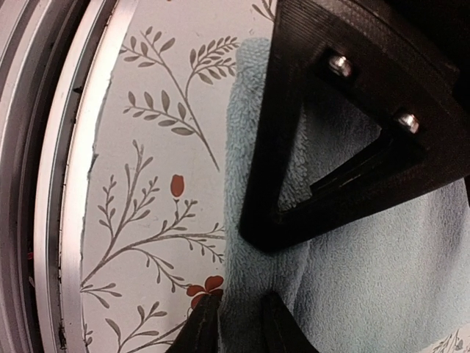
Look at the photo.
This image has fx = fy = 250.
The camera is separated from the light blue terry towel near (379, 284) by 0.10 m.
